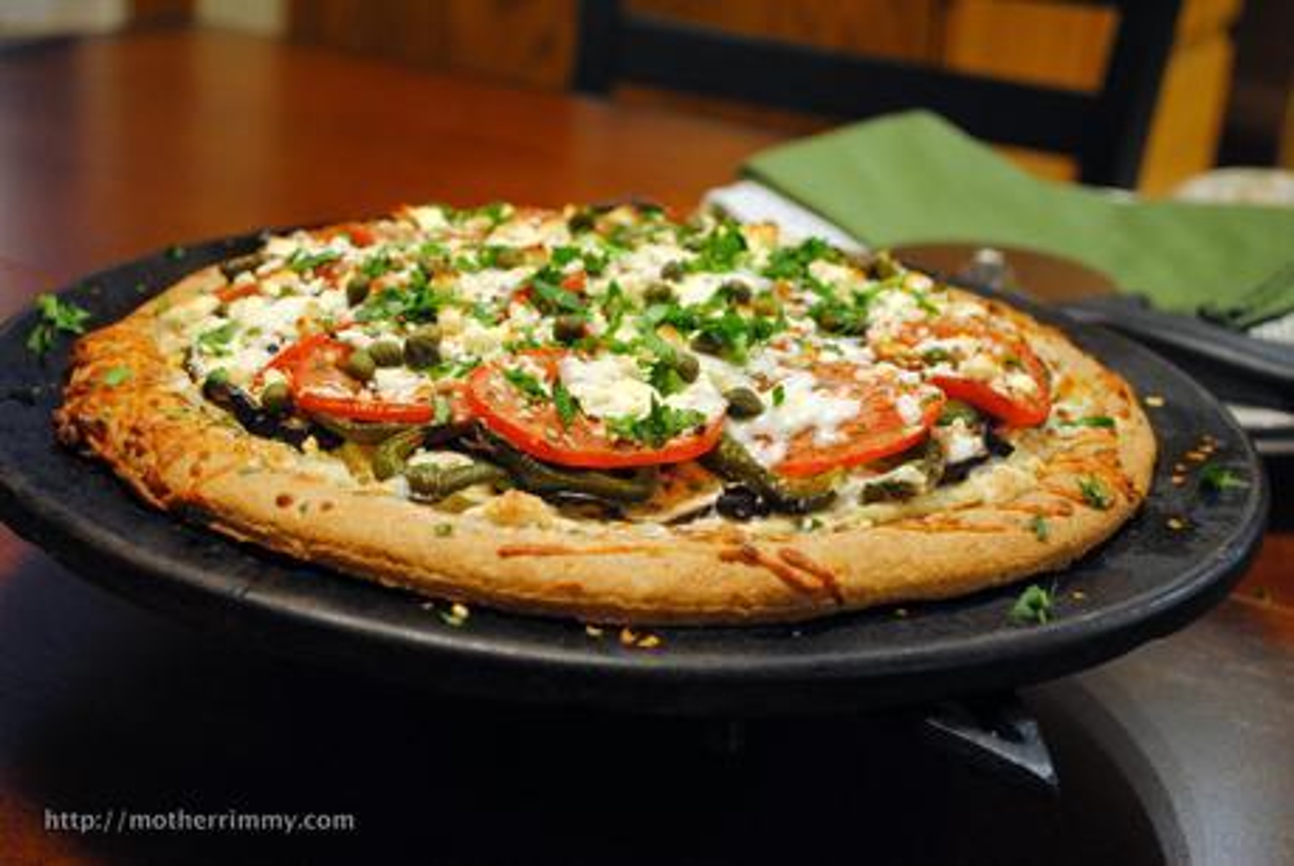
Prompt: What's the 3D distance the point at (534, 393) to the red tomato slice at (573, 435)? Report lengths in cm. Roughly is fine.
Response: 2 cm.

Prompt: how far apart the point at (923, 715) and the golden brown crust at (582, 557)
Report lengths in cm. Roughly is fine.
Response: 9 cm.

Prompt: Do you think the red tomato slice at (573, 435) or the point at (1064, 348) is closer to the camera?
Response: The red tomato slice at (573, 435).

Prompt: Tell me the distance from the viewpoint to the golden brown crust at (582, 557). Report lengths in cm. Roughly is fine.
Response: 60 cm.

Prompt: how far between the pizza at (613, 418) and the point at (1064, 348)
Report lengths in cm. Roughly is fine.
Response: 21 cm.

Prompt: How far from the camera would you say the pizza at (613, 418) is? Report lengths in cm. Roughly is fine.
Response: 66 cm.

